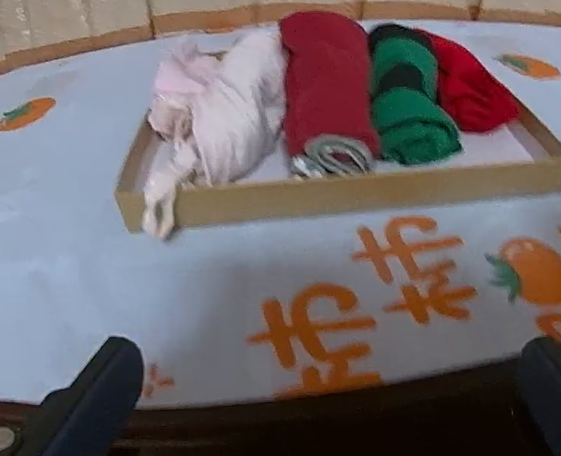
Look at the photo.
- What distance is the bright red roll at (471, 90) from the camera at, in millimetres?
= 326
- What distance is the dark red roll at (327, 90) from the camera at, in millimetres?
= 284
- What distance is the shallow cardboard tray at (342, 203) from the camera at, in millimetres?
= 279
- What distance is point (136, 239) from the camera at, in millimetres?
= 282
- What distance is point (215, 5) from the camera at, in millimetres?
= 609
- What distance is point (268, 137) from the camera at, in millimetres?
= 320
